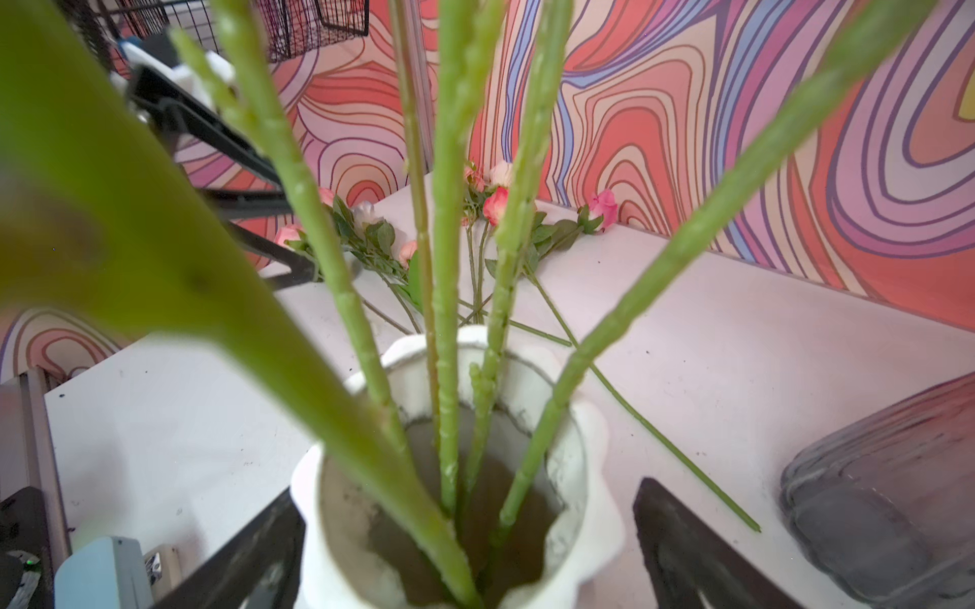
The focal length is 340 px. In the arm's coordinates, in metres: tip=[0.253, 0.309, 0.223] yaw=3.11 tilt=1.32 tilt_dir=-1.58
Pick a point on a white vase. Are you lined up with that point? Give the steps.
White vase: pixel (350, 578)
Going straight down, the gripper lands: below the picture
Gap right in the picture ≈ -0.019 m
Gap up in the picture ≈ -0.022 m (as if seen from straight overhead; perspective puts the point's pixel above the landing spot)
Picture right, in the arm's axes = (cos(yaw), sin(yaw)) = (cos(3.11), sin(3.11)) = (-1.000, 0.032)
Picture up, in the arm's axes = (-sin(yaw), cos(yaw)) = (-0.032, -1.000)
Move = gap right × picture right + gap up × picture up = -0.019 × (-1.000, 0.032) + (-0.022) × (-0.032, -1.000) = (0.020, 0.021) m
Goal = tip + move = (0.253, 0.309) + (0.020, 0.021) = (0.273, 0.330) m
Distance to move = √(0.020² + 0.021²) = 0.029 m
Lined up (within 0.02 m)? 0.029 ≥ 0.02, so no
